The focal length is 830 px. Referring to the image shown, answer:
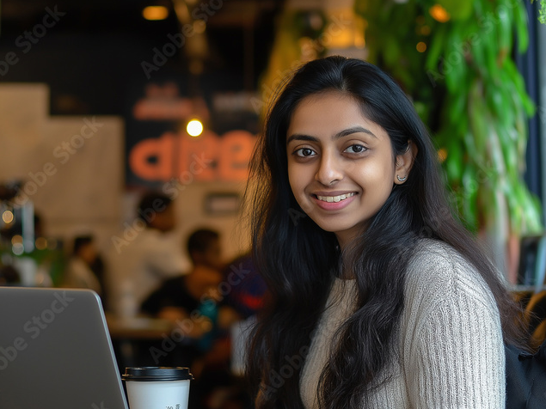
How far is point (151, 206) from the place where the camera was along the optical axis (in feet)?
19.9

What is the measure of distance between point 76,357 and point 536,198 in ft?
9.92

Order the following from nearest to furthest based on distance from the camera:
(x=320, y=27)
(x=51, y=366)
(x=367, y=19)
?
1. (x=51, y=366)
2. (x=367, y=19)
3. (x=320, y=27)

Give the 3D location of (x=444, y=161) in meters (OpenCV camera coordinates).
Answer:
(0.71, -0.18, 3.47)

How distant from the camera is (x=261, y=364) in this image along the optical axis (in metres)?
1.80

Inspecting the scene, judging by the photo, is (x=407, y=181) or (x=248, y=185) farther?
(x=248, y=185)

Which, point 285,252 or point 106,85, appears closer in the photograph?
point 285,252

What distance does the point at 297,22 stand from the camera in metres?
6.68

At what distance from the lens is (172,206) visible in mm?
5747

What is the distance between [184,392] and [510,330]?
0.64 metres

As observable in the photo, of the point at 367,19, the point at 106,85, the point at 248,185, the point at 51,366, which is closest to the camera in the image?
the point at 51,366

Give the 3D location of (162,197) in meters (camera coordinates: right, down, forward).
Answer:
(-0.91, -0.06, 6.78)

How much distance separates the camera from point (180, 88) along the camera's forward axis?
800 cm

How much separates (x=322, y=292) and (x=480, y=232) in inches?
67.7

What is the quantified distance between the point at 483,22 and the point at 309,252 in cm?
184

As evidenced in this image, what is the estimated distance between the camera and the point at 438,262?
146cm

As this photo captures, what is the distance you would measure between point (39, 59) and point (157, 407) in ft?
24.4

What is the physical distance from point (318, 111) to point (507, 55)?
2.13 metres

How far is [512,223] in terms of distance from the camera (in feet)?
11.0

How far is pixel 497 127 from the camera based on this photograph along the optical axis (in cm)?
339

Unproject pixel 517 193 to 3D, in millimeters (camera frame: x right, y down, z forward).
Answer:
(992, -44, 3405)

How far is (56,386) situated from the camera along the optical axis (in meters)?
1.15

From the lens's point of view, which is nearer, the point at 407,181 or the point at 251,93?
the point at 407,181
